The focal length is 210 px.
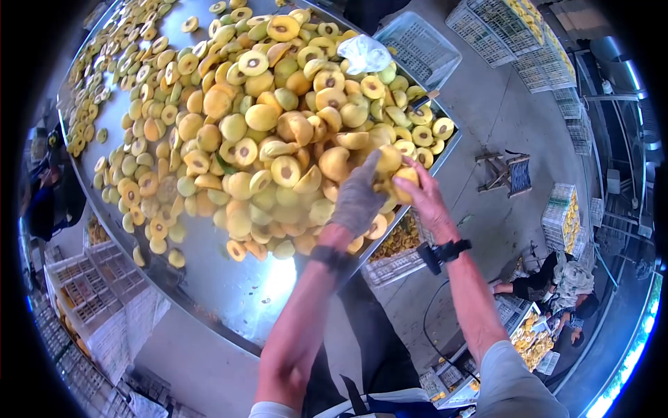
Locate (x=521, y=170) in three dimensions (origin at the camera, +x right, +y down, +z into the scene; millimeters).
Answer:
(1016, -251, 890)

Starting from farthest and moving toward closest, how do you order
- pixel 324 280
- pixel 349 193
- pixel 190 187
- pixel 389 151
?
pixel 190 187 > pixel 389 151 > pixel 349 193 > pixel 324 280

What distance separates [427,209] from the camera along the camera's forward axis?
36.5 cm

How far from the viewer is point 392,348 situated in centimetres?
48.6

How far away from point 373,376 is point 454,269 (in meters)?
0.39

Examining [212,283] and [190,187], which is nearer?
[190,187]

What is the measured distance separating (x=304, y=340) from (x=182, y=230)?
542 mm

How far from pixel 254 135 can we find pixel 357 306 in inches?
22.45

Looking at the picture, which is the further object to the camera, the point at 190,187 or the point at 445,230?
the point at 190,187

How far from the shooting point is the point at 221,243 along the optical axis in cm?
57.1

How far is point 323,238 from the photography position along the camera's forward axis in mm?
331

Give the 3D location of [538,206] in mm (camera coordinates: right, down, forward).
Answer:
(1763, -72, 1324)

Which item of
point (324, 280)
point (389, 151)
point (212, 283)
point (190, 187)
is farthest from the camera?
point (212, 283)

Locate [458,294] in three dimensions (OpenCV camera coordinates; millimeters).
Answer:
(216, 151, 342)

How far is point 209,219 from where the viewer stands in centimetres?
54.5

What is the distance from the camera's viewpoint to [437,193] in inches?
15.14

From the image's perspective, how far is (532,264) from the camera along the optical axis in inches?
53.74

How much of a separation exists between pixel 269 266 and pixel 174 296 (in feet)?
1.41

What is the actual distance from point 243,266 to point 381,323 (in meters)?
0.45

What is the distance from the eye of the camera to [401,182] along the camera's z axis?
384 mm

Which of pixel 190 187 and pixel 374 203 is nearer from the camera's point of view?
pixel 374 203

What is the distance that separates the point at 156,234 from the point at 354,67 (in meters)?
0.75

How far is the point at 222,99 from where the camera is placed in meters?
0.40
